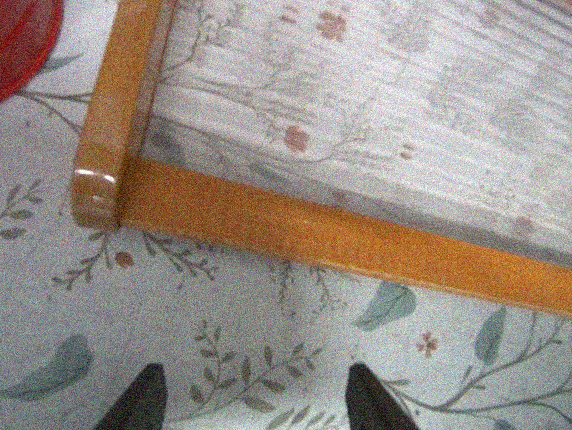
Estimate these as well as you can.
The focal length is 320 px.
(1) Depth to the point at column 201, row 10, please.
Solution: 0.131 m
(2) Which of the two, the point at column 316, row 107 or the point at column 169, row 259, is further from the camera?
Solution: The point at column 316, row 107
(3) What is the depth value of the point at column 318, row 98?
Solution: 0.149 m
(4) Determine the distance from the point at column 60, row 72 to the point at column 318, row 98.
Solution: 0.106 m
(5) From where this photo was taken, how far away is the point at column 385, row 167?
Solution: 0.157 m
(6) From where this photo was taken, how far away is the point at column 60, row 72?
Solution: 0.109 m
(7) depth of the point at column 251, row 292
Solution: 0.129 m
